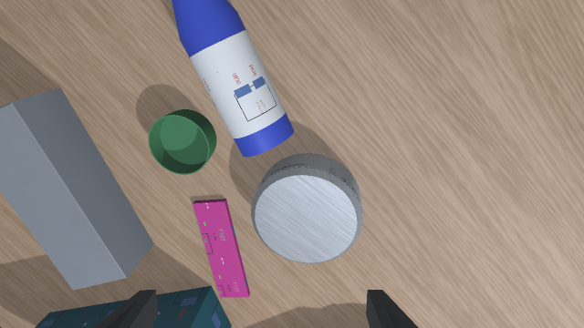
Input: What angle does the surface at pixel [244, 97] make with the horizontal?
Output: roughly 18 degrees
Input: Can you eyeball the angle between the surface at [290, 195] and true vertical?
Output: roughly 90 degrees
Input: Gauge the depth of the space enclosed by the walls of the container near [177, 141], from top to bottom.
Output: roughly 1.6 centimetres
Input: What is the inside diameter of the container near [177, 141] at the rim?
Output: roughly 4.7 centimetres
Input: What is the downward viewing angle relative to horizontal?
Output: roughly 65 degrees
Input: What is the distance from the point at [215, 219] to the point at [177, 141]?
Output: roughly 7.6 centimetres
